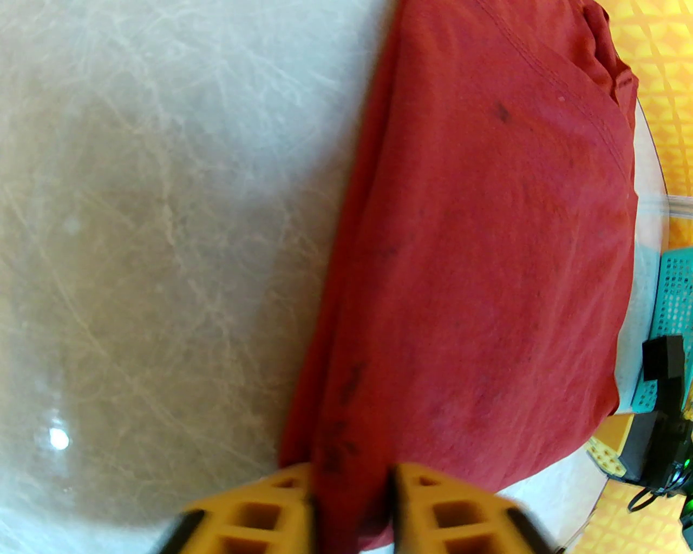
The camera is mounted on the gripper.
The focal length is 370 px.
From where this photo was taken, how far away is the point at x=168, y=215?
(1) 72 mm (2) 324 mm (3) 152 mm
1
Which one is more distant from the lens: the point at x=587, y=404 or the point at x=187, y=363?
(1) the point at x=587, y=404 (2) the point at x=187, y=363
1
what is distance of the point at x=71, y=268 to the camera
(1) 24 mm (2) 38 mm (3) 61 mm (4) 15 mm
3
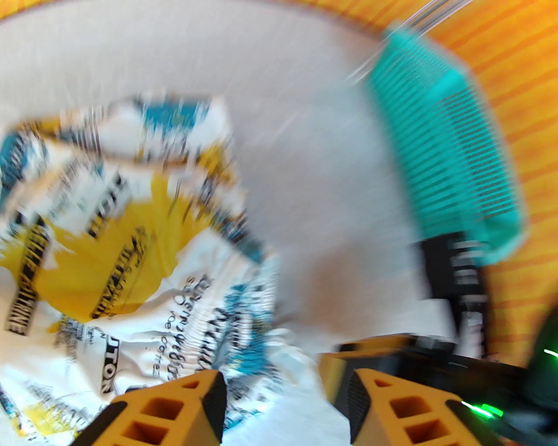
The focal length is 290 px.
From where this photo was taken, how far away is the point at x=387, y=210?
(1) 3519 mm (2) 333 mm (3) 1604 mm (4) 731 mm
2
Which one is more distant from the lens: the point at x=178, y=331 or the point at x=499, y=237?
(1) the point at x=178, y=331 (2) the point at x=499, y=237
2
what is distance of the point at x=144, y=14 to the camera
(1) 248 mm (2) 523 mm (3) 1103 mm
1
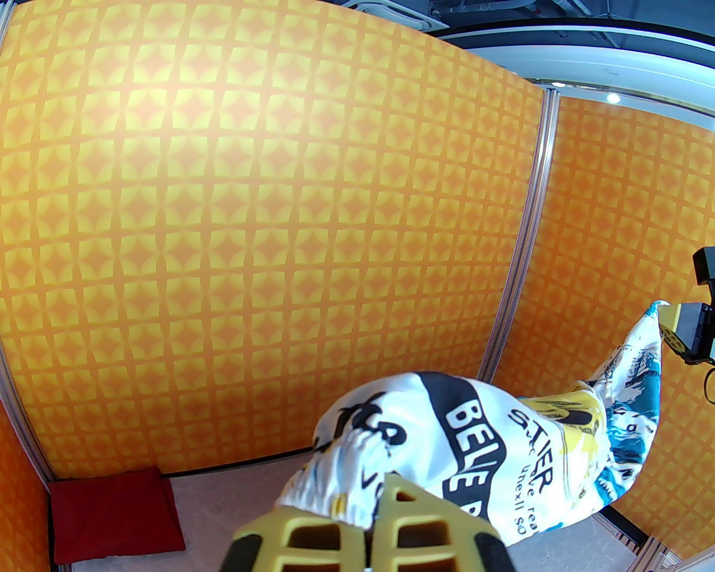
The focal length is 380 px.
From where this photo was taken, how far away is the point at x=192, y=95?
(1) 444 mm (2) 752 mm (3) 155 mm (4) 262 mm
1
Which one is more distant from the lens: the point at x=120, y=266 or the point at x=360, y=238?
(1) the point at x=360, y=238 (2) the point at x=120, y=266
1
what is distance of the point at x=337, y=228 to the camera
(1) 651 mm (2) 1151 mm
1
